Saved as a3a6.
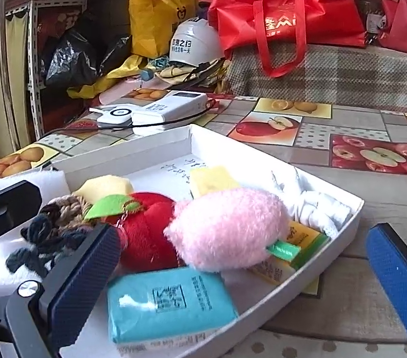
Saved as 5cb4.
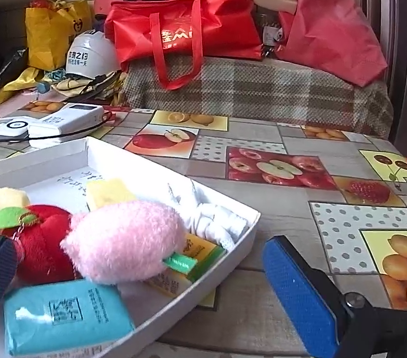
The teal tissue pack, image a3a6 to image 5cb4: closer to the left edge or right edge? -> left edge
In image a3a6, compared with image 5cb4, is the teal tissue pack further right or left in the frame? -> right
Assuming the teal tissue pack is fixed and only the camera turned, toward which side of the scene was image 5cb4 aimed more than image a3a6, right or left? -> right
